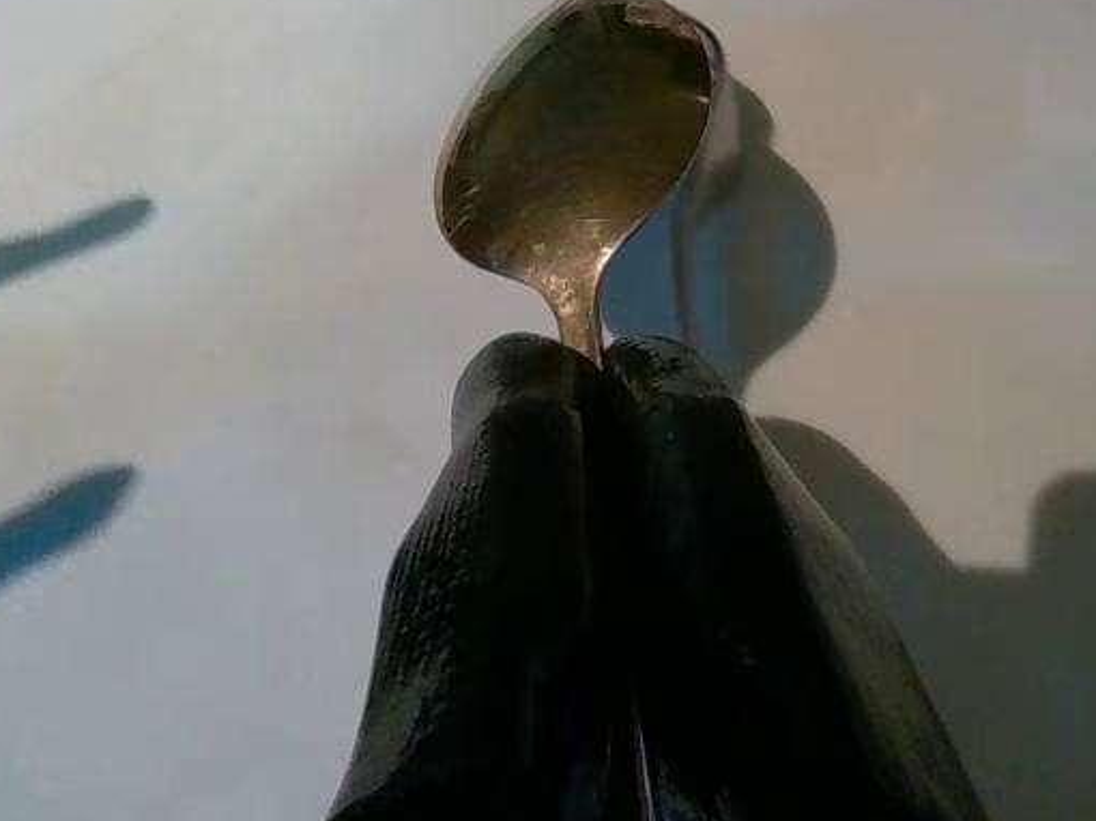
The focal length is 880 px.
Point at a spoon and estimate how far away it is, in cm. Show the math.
Location: (579, 134)
Edge pixels: (472, 94), (664, 201)
Span in pixels = sqrt((664 - 472)^2 + (201 - 94)^2) = 220 px
True span ≈ 3.4 cm
Distance from the camera = focal length * true span / span in pixels = 880 * 3.4 / 220 = 13.6 cm
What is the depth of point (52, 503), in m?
0.154
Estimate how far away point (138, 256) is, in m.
0.199
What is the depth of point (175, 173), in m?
0.219
